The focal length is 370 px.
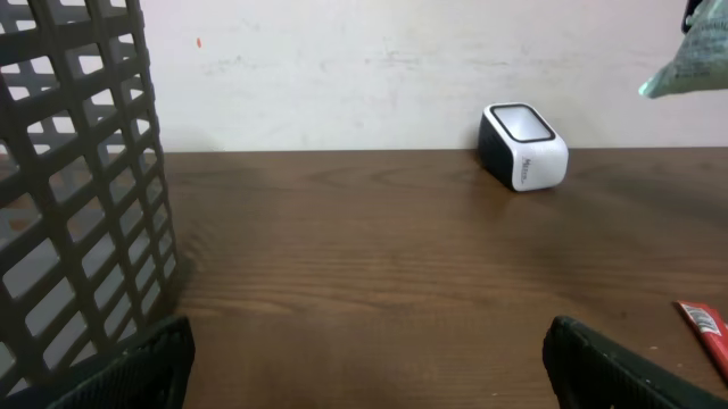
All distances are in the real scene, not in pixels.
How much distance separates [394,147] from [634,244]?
0.369 m

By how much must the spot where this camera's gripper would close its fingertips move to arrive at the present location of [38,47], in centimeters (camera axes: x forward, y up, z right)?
(5.9, 10.0, -13.7)

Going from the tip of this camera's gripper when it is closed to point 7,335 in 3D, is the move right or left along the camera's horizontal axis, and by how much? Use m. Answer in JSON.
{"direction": "left", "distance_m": 0.145}

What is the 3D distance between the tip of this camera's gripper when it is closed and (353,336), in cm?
22.0

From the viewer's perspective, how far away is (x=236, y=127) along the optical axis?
1.969ft

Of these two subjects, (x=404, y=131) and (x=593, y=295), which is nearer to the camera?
(x=593, y=295)

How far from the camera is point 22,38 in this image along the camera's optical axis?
14.6cm

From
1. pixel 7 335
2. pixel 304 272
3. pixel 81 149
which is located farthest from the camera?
pixel 304 272

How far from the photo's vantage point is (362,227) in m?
0.433

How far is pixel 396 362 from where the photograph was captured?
28.2 centimetres

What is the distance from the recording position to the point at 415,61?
56.2 centimetres

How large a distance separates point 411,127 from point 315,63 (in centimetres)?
18.5

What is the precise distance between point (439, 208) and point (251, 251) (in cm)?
23.3

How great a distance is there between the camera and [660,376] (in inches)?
2.49

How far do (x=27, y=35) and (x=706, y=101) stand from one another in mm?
876

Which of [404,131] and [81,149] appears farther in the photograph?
[404,131]

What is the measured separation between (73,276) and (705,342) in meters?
0.446

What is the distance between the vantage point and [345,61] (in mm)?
556

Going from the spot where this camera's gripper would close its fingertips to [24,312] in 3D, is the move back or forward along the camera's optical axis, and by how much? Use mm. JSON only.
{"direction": "forward", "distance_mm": 61}

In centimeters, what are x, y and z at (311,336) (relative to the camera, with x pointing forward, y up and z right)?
(30.2, -10.8, -4.6)

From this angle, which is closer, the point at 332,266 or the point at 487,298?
the point at 487,298

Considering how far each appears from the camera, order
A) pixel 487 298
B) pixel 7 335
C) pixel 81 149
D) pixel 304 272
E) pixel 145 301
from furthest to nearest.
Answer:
pixel 304 272 → pixel 487 298 → pixel 145 301 → pixel 81 149 → pixel 7 335

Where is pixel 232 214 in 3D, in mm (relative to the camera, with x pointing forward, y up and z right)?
(457, -11, -166)

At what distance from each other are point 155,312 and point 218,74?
382mm

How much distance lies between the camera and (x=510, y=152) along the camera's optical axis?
0.485m

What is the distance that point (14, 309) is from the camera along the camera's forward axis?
15.1 cm

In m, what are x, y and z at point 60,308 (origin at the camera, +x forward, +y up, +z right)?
(0.196, -0.056, -0.164)
